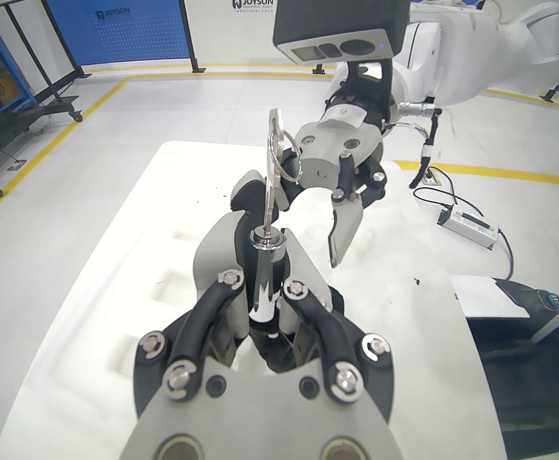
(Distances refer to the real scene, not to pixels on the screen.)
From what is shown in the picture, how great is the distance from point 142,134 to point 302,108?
4.580 ft

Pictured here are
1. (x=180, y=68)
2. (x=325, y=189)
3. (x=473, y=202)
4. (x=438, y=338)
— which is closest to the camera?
(x=438, y=338)

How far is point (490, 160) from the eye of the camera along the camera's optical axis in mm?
1673

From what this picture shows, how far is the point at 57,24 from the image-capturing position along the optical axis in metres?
2.018

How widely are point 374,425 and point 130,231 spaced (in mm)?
425

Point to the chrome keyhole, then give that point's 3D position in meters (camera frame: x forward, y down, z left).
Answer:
[267, 239], at (0.096, 0.004, 0.005)

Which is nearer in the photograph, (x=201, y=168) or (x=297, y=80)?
(x=201, y=168)

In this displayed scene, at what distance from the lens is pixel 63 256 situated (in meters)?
0.959

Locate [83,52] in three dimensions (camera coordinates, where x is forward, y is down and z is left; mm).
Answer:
(2292, -2179, 2366)

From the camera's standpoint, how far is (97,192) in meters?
1.244

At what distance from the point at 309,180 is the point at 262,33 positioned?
295.1 cm

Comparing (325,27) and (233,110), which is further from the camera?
(233,110)

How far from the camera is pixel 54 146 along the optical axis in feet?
5.055

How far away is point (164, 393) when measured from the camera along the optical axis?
52 millimetres

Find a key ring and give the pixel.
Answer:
(289,160)

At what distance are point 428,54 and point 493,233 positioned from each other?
4.399 feet

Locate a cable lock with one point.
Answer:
(263, 293)

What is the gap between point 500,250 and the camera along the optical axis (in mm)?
1134

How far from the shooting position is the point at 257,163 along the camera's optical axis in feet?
1.663

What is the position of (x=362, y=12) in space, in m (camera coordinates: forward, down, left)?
(0.097, -0.101, -0.039)
